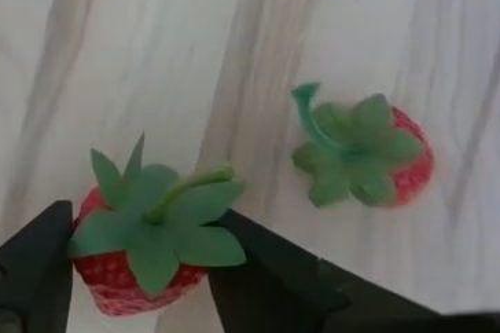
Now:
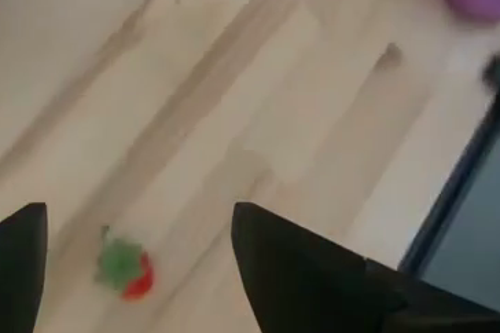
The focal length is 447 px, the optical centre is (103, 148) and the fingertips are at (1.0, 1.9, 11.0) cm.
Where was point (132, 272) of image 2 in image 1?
[394, 150]
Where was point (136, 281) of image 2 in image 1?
[410, 165]
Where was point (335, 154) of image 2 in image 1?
out of view
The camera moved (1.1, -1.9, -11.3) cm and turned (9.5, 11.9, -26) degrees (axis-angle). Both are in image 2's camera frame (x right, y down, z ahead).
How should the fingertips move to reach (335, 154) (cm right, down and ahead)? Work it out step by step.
Same point in image 1: out of view, so can't triangulate
Depth by eye ≈ 27.3 cm
Right of the camera = (x - centre x) * depth / focal length = (335 - 103) * 27.3 / 447 = 14.2 cm
Down from the camera = (y - centre y) * depth / focal length = (154 - 148) * 27.3 / 447 = 0.4 cm
From the fingertips = (right, down, depth) - fingertips = (14.2, 0.4, 27.3) - (1.0, 1.9, 11.0) = (13.2, -1.5, 16.3) cm
Is that point where the fingertips would close? no
